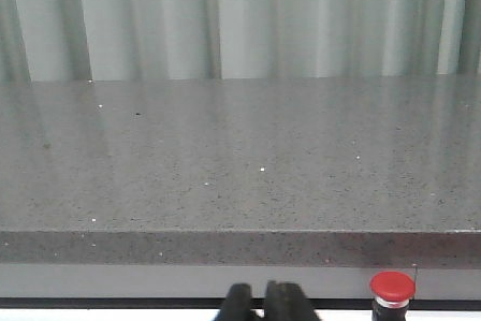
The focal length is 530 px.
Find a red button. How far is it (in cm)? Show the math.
Location: (392, 286)
Edge pixels: (370, 286), (414, 286)
Size in the image = 414 - 370 = 44 px
Actual size: about 3.7 cm
Depth = focal length * actual size / size in the image = 530 * 3.7 / 44 = 44.6 cm
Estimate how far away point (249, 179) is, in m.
0.632
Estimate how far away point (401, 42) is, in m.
1.054
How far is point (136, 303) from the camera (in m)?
0.576
